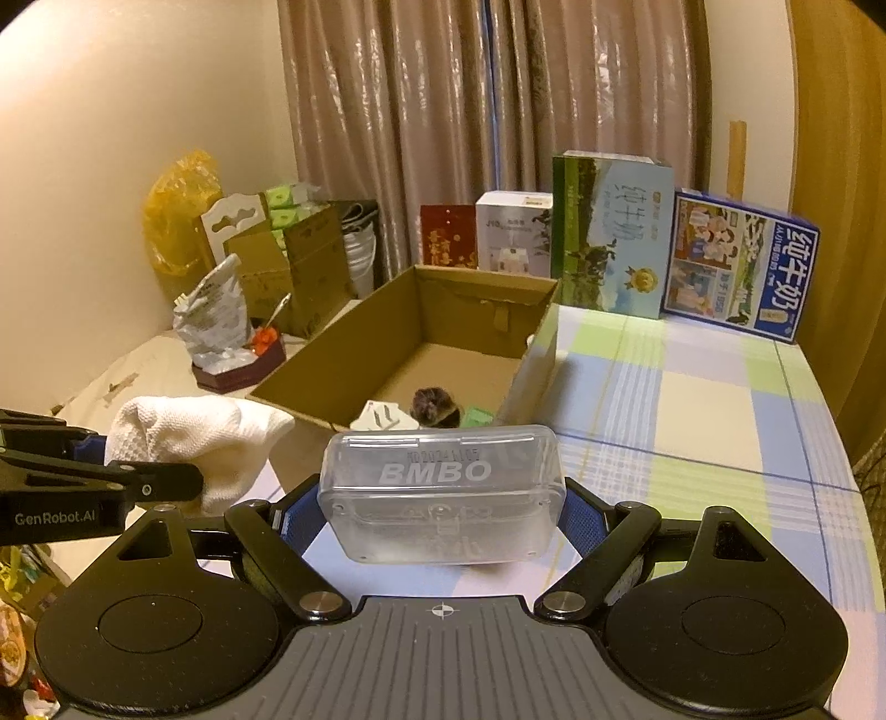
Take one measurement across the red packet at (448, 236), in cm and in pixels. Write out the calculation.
Actual span ≈ 10.0 cm
Edges: (422, 237), (476, 236)
Apparent span = sqrt((476 - 422)^2 + (237 - 236)^2) = 54 px
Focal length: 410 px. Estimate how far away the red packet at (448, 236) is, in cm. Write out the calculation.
Depth = focal length * actual span / apparent span = 410 * 10.0 / 54 = 75.9 cm
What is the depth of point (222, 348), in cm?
110.7
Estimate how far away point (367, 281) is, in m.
1.77
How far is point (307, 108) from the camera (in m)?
1.59
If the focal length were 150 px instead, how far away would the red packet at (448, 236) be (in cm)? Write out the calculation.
Depth = focal length * actual span / apparent span = 150 * 10.0 / 54 = 27.8 cm
